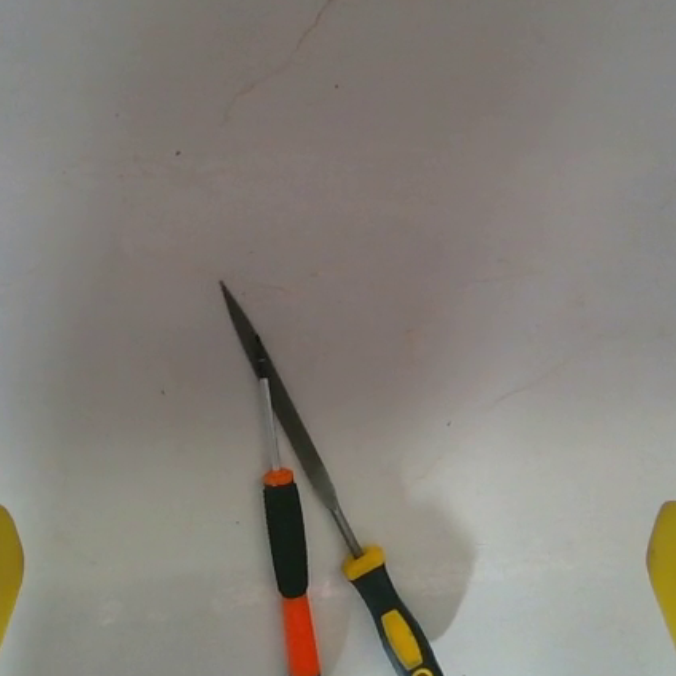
If you nudge a selection box from the orange-and-black screwdriver at (284,520) to the long screwdriver at (405,643) on this image using arrow keys, do you press right or left? right
If the long screwdriver at (405,643) is to end up where the orange-and-black screwdriver at (284,520) is now, must it go right or left in the camera view? left
